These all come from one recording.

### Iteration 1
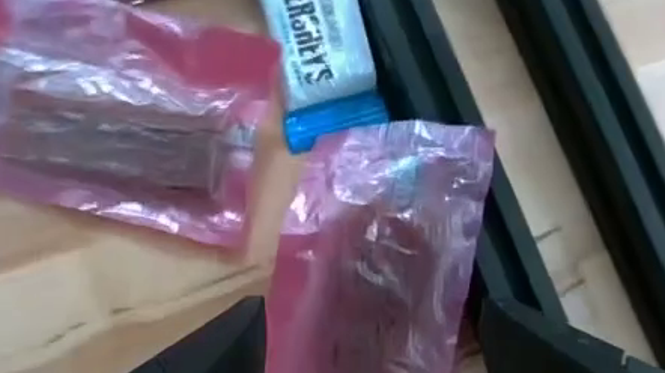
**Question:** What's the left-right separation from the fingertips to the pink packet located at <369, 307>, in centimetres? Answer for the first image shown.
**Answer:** 0.1 left


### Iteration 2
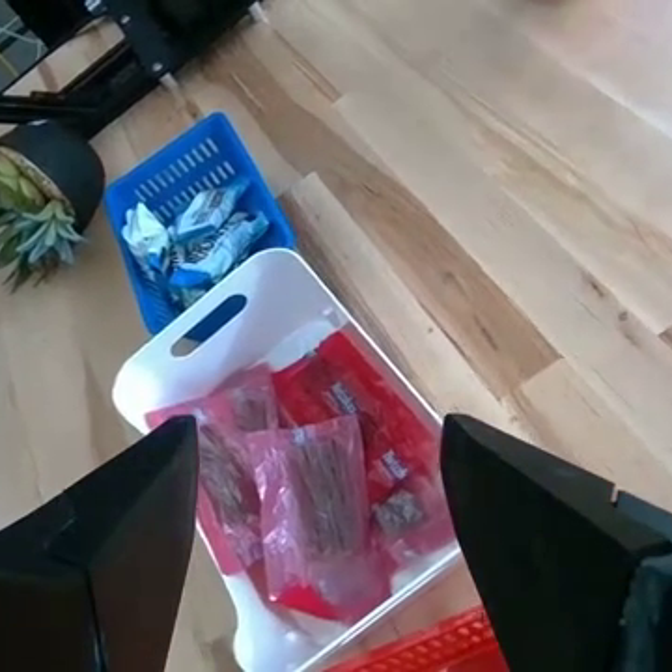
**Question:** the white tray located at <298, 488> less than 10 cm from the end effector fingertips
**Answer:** No


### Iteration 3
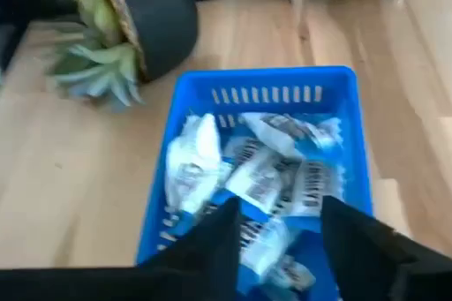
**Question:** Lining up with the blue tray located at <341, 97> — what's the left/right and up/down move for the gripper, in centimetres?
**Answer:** 4.2 right, 2.8 up

